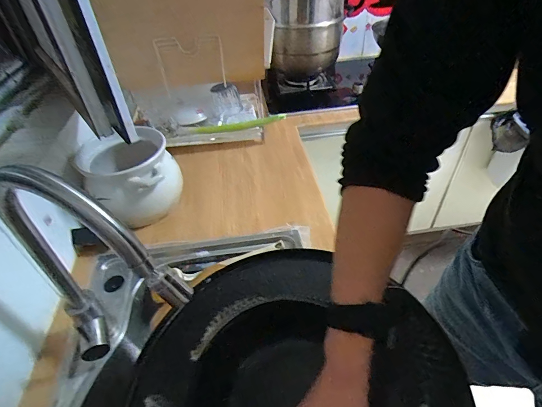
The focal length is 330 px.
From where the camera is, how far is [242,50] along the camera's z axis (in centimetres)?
76.2

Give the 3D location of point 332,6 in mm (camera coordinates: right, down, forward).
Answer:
(185, -596, 996)

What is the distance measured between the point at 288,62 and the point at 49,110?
0.70 m

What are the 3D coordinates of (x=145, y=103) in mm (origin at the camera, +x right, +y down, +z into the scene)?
(-377, -300, 990)

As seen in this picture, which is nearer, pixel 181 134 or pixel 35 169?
pixel 35 169

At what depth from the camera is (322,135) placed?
106.9cm

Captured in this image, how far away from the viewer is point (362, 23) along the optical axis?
1334 mm

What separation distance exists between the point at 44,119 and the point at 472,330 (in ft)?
3.05

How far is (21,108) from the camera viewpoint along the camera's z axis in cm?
71.6

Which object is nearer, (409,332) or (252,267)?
(409,332)

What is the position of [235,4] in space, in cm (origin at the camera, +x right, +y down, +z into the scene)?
(-7.4, -41.3, 68.4)

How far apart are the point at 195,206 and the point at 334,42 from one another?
72.3 centimetres

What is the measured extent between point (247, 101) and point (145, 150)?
0.42 meters

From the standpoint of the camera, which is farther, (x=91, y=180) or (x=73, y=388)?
(x=91, y=180)

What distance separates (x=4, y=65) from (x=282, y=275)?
87.7 centimetres

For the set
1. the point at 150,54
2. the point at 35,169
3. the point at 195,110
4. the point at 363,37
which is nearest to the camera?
the point at 35,169

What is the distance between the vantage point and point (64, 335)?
1.897 ft

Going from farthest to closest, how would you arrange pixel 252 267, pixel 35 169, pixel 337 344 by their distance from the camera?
pixel 252 267 > pixel 337 344 > pixel 35 169

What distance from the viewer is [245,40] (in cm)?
74.9

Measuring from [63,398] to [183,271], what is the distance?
0.899 ft

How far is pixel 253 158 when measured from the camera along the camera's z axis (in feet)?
3.05

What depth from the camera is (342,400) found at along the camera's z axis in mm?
342

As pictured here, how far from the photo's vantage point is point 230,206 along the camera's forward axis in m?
0.83
